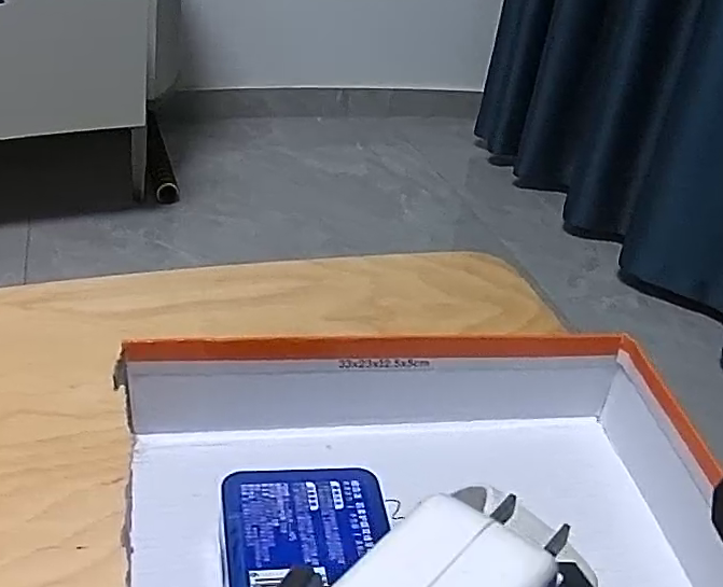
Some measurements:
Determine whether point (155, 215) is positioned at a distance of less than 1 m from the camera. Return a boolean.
False
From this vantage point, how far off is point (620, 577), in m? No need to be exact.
It's 0.3 m away.
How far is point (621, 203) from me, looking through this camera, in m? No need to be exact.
Depth: 1.4 m.
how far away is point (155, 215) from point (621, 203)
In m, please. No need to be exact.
~0.8 m
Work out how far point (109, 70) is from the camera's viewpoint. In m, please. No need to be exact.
Roughly 1.1 m from the viewpoint.
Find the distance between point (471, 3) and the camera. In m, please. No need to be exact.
About 1.7 m from the camera.
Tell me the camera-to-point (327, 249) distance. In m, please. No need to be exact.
About 1.3 m.
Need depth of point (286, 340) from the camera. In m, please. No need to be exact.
Close to 0.3 m.
